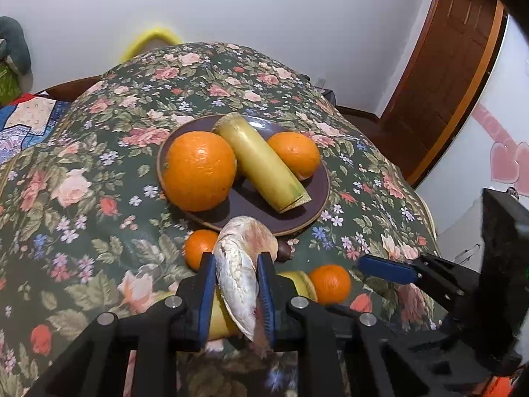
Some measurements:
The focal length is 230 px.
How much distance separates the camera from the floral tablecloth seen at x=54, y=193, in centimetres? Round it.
It's about 17 centimetres away.

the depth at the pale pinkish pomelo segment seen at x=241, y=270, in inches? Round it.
That's 4 inches.

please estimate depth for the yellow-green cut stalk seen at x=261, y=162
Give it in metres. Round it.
About 0.20 metres.

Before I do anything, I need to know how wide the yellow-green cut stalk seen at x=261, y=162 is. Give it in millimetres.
roughly 35 millimetres

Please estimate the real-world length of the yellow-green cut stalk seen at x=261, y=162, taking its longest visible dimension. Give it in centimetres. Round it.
Estimated 11 centimetres.

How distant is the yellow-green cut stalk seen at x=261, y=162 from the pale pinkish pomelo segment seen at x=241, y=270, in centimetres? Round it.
It's about 12 centimetres.

